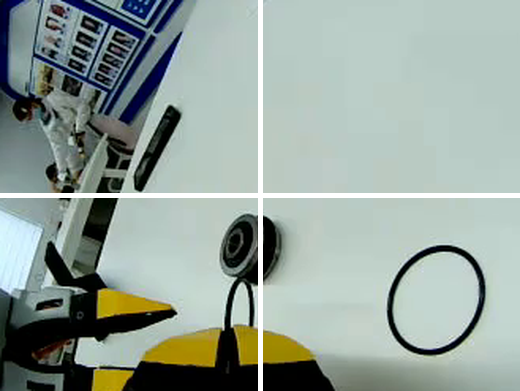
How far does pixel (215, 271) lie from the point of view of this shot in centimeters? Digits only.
25.8
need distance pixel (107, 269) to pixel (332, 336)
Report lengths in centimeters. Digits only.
51.7
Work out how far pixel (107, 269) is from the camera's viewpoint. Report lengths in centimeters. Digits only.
55.7
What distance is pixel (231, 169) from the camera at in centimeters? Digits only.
30.5
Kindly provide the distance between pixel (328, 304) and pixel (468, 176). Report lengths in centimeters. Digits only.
9.0
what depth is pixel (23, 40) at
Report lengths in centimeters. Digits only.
244.1
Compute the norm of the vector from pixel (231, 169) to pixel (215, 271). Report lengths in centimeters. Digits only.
9.6
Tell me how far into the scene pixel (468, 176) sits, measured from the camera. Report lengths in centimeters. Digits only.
12.2
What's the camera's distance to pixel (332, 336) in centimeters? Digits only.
14.9
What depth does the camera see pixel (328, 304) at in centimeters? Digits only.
16.0
